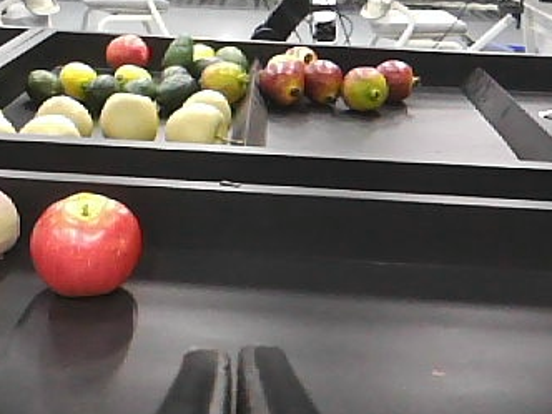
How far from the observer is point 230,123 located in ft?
3.841

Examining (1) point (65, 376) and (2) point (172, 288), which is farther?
(2) point (172, 288)

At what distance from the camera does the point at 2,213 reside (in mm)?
791

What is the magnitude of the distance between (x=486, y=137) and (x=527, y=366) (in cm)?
69.0

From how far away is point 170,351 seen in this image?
0.672 metres

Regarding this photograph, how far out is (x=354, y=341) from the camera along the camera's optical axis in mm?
706

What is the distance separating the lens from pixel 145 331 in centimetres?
69.8

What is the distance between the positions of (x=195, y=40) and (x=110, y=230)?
934 mm

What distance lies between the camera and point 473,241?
85.6cm

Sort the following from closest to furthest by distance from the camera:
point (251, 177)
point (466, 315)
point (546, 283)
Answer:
point (466, 315) → point (546, 283) → point (251, 177)

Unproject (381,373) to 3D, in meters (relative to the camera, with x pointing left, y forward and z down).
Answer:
(-0.083, 0.661, 0.133)

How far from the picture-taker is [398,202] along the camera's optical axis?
2.754 feet

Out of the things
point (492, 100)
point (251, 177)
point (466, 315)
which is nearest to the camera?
point (466, 315)

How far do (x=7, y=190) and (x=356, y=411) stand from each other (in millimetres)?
437

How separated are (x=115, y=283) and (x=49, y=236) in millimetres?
74

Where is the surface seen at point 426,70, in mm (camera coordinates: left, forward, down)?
(-290, 1614, -264)

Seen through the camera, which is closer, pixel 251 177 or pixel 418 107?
pixel 251 177

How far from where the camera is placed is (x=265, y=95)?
1.411 metres

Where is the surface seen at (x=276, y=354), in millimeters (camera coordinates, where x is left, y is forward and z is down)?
(0, 110, 20)

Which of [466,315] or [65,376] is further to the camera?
[466,315]

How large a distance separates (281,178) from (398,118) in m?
0.498

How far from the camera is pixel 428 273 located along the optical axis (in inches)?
33.18

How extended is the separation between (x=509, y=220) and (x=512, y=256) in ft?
0.138
